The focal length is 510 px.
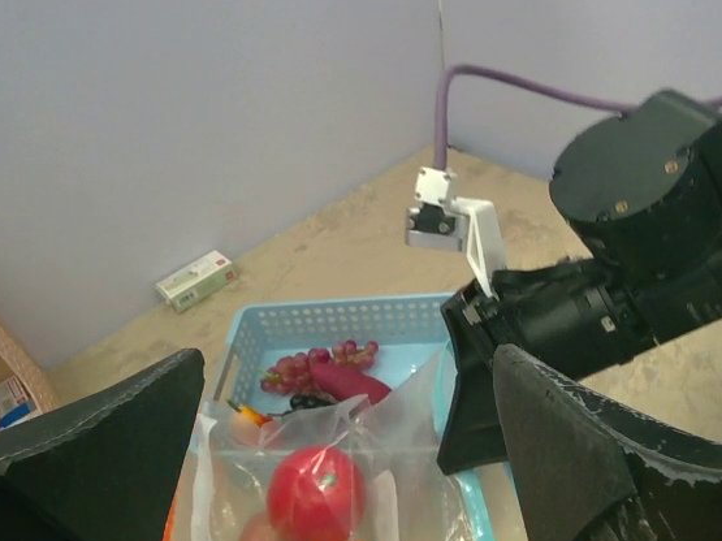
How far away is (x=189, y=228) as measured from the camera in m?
0.81

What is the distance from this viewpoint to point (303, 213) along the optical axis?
93.9cm

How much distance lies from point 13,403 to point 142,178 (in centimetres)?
34.6

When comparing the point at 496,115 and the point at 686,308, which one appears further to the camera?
the point at 496,115

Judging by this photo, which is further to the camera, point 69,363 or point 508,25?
point 508,25

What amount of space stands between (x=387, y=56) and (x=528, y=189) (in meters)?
0.35

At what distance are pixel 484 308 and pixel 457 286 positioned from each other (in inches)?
18.92

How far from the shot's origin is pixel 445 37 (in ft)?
3.19

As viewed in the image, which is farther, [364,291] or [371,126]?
[371,126]

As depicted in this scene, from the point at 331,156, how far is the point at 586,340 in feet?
2.42

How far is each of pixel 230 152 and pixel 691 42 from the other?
666mm

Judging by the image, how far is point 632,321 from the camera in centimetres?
24.3

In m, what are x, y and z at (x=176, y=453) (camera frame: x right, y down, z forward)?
(-0.046, 0.045, 0.126)

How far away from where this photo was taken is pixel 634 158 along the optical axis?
193 mm

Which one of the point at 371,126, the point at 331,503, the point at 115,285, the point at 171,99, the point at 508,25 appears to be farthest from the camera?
the point at 371,126

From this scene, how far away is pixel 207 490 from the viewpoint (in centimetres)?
43.9

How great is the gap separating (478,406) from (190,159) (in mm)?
616

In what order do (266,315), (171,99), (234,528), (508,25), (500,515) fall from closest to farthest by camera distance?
(234,528), (500,515), (266,315), (171,99), (508,25)

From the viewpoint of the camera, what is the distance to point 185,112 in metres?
0.73

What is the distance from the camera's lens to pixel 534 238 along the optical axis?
0.79 m

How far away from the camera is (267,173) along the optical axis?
85.7 centimetres

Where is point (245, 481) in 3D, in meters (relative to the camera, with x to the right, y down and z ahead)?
(-0.103, 0.188, 0.451)

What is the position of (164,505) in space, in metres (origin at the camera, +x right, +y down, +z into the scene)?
(-0.046, 0.055, 0.118)
